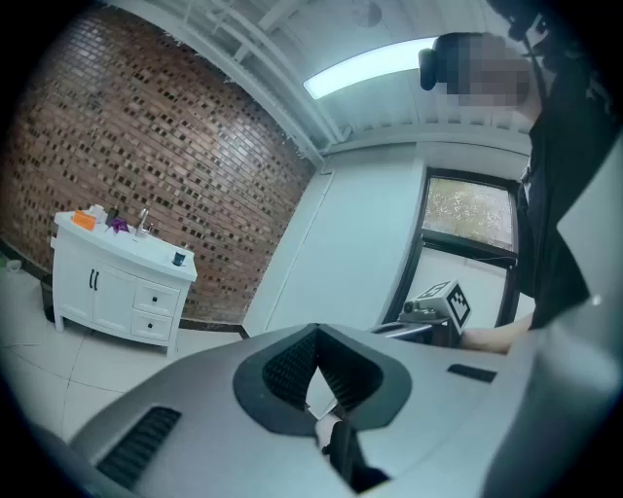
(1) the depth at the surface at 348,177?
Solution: 158.4 cm
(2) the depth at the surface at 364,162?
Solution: 153.8 cm
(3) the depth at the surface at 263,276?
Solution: 179.4 cm
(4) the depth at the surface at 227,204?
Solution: 129.1 cm
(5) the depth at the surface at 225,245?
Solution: 137.8 cm
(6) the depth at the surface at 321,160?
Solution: 183.2 cm
